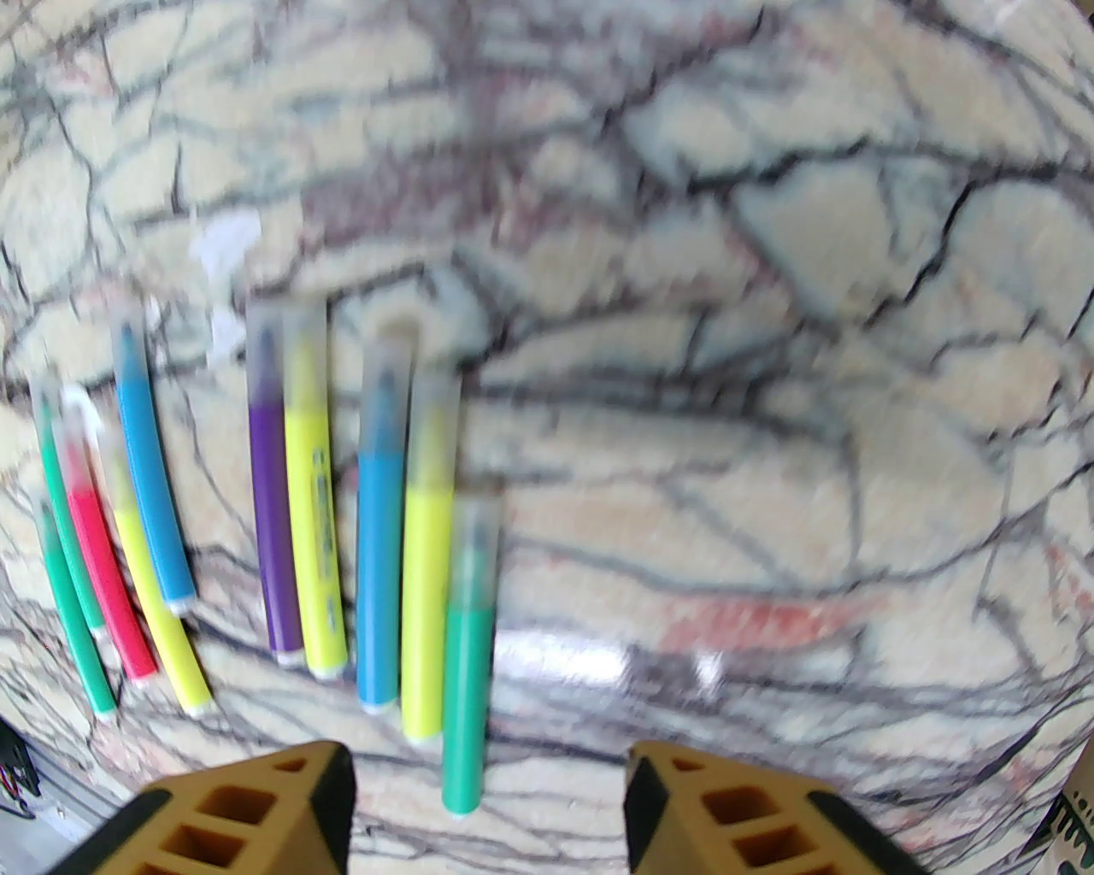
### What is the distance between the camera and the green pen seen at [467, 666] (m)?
0.186 metres from the camera.

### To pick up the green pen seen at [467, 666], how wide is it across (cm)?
1.6 centimetres, roughly.

